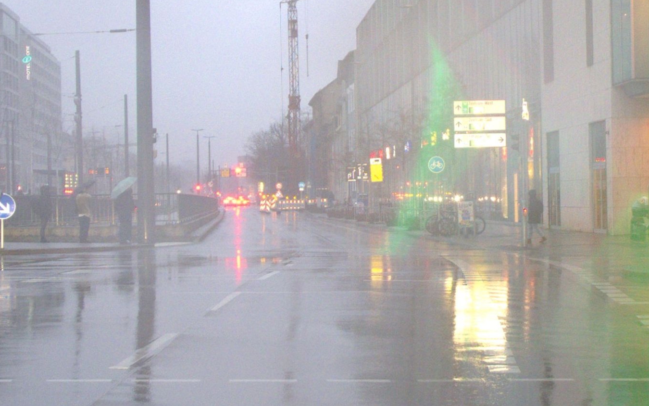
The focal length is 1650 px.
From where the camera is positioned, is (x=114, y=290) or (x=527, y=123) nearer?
(x=114, y=290)

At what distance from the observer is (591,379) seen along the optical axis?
5535 centimetres

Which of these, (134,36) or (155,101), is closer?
(134,36)

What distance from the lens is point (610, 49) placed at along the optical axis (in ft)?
172

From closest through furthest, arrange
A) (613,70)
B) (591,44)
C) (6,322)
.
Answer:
1. (6,322)
2. (613,70)
3. (591,44)

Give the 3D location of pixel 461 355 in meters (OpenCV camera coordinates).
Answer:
(4.69, 5.19, 56.27)

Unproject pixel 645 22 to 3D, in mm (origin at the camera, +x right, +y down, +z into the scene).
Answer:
(9320, -5200, 47673)

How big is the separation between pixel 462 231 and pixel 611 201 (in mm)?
5434

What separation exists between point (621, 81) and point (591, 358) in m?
10.2

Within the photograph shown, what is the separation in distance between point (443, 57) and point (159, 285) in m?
15.7

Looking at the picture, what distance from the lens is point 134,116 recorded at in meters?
39.4

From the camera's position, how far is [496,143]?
56.1 metres

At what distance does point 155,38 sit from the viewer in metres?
45.3

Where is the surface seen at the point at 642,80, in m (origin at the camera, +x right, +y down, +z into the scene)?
(9.32, -3.57, 48.22)

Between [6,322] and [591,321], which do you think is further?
[591,321]

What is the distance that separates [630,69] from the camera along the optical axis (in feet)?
165

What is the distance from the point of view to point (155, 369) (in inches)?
534

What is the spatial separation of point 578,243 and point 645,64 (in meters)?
9.75

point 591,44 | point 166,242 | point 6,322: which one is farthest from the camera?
point 591,44

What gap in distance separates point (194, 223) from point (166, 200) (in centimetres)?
701

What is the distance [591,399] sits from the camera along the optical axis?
5550cm

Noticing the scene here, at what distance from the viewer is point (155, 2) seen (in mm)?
45075

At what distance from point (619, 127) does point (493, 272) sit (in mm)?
7921
